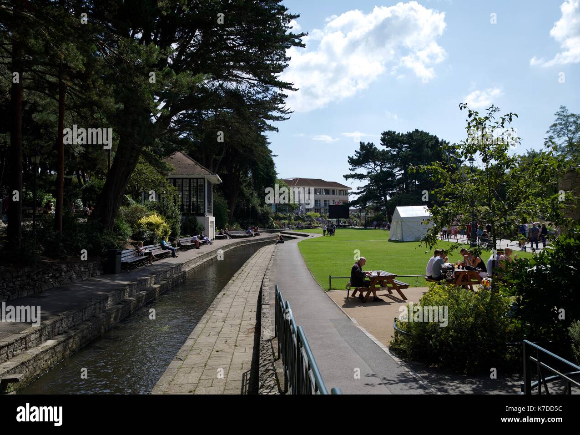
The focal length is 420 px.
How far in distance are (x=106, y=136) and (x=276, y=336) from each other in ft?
39.3

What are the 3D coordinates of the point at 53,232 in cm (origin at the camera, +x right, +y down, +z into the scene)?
(-867, 56, 1542)

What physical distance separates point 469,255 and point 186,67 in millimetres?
13289

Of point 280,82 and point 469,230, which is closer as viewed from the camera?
point 469,230

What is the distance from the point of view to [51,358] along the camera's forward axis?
7.84 metres

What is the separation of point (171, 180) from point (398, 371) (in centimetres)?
3509

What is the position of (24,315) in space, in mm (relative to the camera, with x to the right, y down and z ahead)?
(-5628, 2080, 8928)

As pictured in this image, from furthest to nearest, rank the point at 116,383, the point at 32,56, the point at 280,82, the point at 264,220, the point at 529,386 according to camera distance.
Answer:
the point at 264,220
the point at 280,82
the point at 32,56
the point at 116,383
the point at 529,386

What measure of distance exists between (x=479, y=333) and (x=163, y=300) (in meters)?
10.7

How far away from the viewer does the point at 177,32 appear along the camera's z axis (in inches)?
719

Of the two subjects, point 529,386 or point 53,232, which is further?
point 53,232

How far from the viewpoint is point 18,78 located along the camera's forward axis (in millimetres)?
13485

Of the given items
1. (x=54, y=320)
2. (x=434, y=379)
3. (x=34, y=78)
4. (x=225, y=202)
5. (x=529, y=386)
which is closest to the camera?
(x=529, y=386)

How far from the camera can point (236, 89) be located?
19043 millimetres

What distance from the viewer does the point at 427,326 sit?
21.7 feet

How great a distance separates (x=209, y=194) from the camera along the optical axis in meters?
39.9

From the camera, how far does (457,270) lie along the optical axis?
40.1ft

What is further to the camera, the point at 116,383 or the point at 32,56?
the point at 32,56

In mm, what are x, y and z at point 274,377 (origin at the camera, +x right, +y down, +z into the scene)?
(-213, 2205, 5792)

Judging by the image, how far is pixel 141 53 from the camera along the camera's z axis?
12524mm

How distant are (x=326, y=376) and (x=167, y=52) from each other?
44.5 feet

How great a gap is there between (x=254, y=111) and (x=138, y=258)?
848 cm

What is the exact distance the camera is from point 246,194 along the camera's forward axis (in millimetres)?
56115
